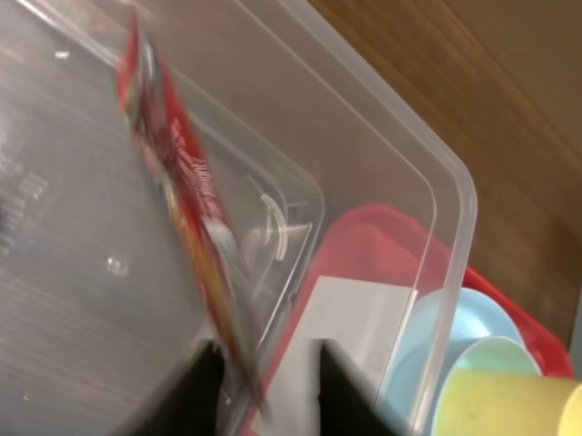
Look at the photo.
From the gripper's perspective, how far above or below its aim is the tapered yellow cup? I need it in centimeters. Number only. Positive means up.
-12.0
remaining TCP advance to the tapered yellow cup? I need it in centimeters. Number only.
8.3
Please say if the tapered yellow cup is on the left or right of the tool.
right
